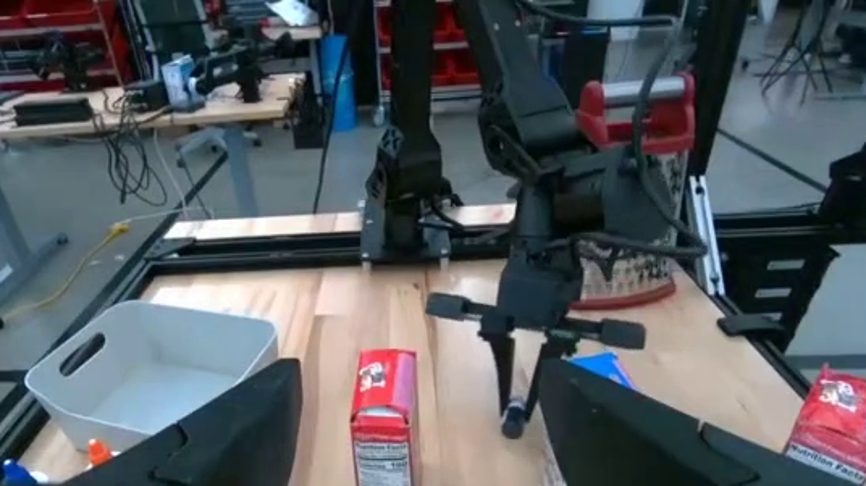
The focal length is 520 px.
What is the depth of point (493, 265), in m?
0.713
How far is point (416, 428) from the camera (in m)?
0.370
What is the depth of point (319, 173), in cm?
344.8
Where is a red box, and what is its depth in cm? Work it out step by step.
Location: (385, 436)
Endpoints: (353, 442), (414, 442)
Size in the image = 414 - 353 = 61 px
Physical size ≈ 3.9 cm
Depth = focal length · physical size / size in the image = 520 · 3.9 / 61 = 33.2 cm
